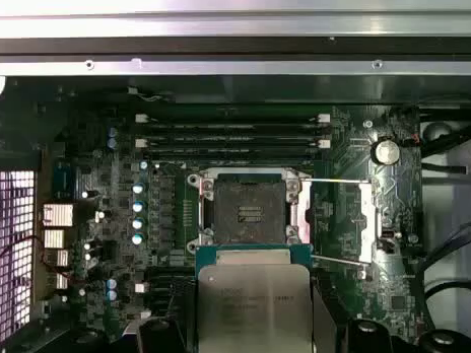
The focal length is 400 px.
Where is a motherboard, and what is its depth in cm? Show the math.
Location: (158, 179)
Edge pixels: (45, 216), (421, 219)
Size in pixels = √((421 − 45)² + (219 − 216)²) = 376 px
Real size ≈ 30.0 cm
Distance from the camera = focal length × real size ÷ size in pixels = 400 × 30.0 ÷ 376 = 31.9 cm
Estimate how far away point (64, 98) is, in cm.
29.0
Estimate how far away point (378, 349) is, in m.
0.10
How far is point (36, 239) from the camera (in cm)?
30.3
